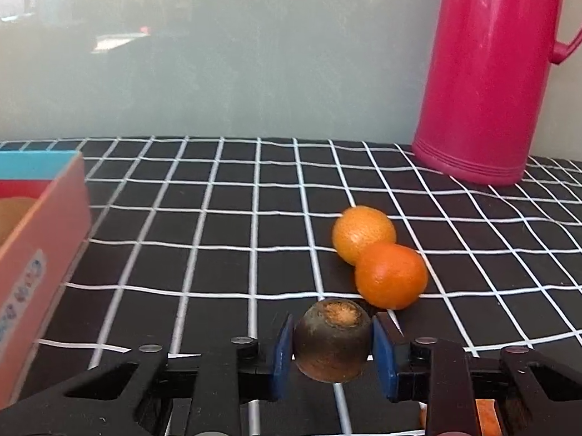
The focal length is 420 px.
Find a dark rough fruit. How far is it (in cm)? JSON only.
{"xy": [332, 339], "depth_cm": 12.4}
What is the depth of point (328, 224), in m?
0.299
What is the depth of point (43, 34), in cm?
35.6
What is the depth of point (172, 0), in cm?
37.4
